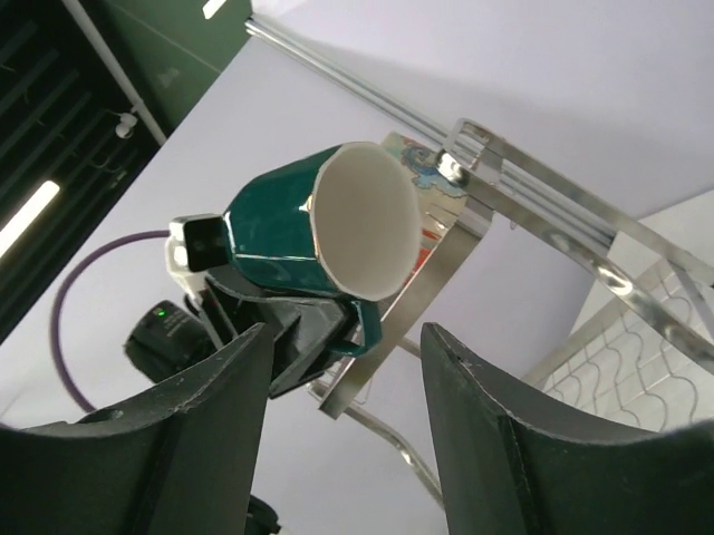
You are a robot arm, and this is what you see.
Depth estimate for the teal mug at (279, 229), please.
It's about 22.4 cm away.
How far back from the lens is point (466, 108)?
I'd estimate 87.6 cm.
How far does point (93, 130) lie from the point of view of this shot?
225.2 cm, roughly.
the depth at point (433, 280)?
I'd say 43.1 cm.
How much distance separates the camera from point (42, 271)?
I'd estimate 251.8 cm.
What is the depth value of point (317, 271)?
Somewhere near 21.7 cm.
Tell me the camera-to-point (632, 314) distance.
Around 63.2 cm.
